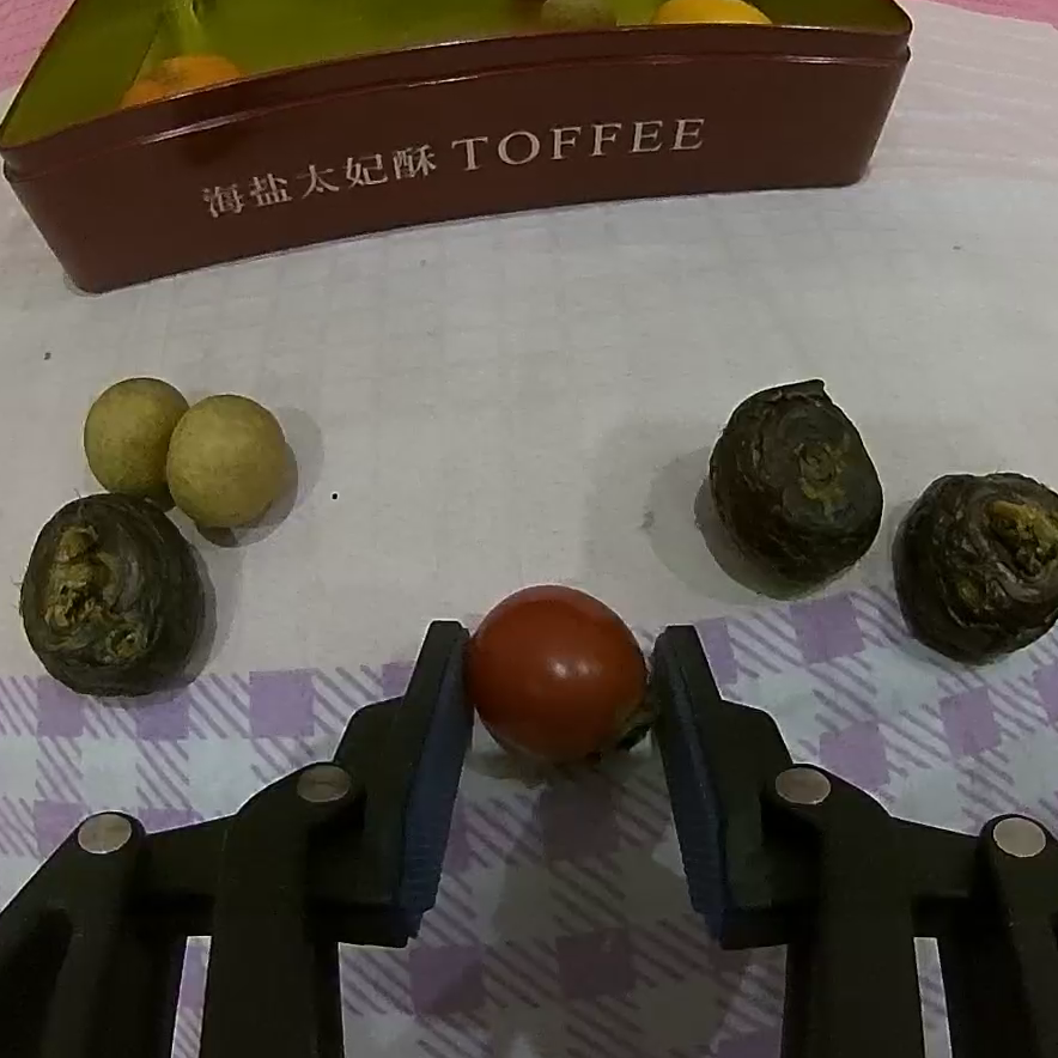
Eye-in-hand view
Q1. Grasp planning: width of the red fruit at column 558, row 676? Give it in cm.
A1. 2.8 cm

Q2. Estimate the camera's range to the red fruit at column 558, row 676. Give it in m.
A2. 0.103 m

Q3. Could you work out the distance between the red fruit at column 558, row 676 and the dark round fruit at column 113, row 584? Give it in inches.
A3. 3.1 in

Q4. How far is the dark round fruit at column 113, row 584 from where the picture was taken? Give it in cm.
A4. 10.9 cm

